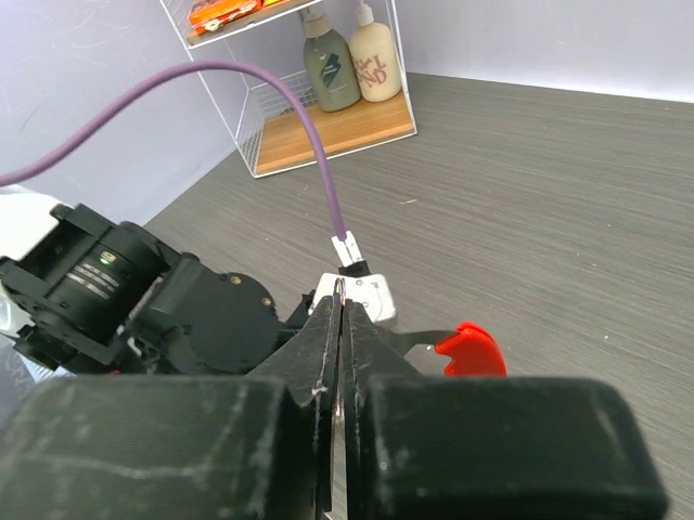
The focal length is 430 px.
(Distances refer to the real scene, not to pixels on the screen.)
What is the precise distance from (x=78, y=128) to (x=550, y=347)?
0.78 metres

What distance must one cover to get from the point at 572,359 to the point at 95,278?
16.04 inches

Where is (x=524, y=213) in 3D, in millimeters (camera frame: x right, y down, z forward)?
(224, -58, 539)

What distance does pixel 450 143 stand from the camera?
0.68 meters

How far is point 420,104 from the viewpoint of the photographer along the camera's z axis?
0.77m

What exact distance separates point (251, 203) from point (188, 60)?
32.4 cm

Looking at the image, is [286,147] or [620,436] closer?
[620,436]

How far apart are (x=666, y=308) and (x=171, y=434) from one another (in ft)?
1.64

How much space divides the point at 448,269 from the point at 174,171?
609mm

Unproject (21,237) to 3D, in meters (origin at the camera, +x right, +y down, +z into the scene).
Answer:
(-0.195, -0.013, 0.250)

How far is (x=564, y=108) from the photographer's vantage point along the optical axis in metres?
0.65

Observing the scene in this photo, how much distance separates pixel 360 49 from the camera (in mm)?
731

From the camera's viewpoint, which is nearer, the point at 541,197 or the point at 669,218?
the point at 669,218

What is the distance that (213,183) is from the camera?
800 mm

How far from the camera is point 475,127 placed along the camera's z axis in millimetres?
684

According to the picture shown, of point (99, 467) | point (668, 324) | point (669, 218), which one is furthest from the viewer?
point (669, 218)

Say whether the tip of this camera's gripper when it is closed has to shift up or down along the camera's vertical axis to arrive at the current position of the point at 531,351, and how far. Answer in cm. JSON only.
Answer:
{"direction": "down", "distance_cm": 7.4}

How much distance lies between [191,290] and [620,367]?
0.38 metres

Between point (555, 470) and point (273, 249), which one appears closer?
point (555, 470)

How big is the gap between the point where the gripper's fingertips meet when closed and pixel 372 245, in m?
0.43

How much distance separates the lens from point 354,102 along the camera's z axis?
0.81 meters

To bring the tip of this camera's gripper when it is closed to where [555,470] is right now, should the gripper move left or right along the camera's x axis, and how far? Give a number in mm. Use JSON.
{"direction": "right", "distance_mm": 18}

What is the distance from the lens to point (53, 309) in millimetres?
246

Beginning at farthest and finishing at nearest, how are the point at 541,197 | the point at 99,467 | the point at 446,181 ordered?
the point at 446,181
the point at 541,197
the point at 99,467

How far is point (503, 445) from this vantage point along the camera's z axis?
31mm

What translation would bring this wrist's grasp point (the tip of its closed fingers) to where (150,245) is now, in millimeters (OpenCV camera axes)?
(-133, -28, 140)

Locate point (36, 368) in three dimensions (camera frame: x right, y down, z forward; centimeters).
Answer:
(-44.4, 15.6, 59.7)
